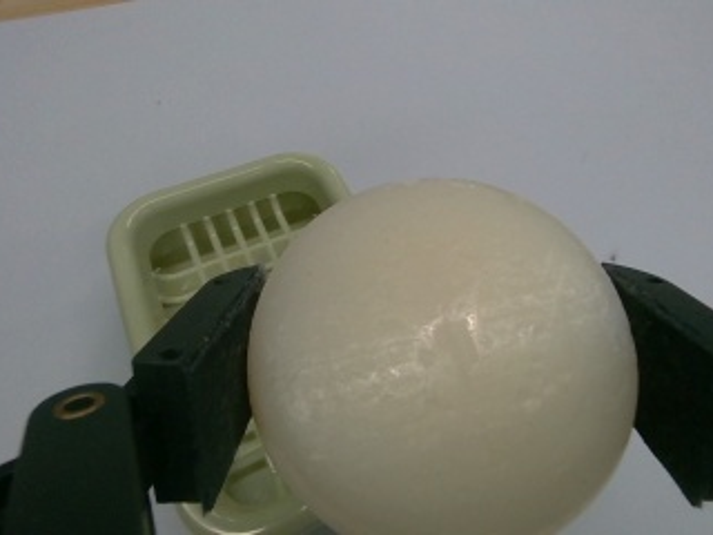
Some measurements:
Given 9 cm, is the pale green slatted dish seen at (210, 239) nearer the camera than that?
no
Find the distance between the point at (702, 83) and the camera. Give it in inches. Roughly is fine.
I'd estimate 11 in.
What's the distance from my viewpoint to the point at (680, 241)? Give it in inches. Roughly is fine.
Depth: 8 in.
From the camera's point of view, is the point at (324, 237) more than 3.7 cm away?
yes
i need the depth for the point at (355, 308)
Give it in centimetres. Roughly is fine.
That's 7 cm.
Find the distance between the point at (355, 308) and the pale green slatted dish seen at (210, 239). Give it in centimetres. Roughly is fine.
Somewhere around 13 cm.
